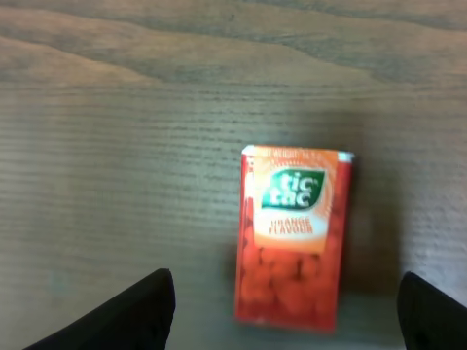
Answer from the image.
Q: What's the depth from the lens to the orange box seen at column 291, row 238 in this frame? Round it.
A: The camera is 11 cm from the orange box seen at column 291, row 238.
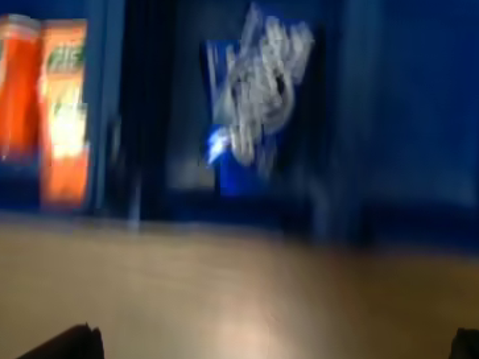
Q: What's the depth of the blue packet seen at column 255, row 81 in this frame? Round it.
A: The camera is 20 cm from the blue packet seen at column 255, row 81.
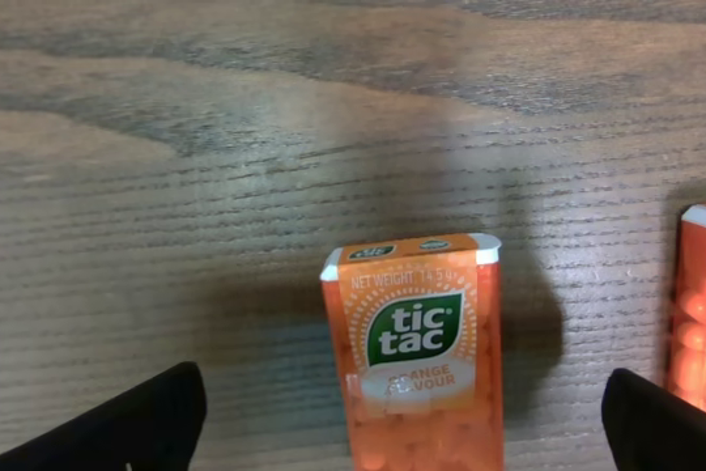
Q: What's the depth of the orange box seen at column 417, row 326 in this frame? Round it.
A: The camera is 9 cm from the orange box seen at column 417, row 326.
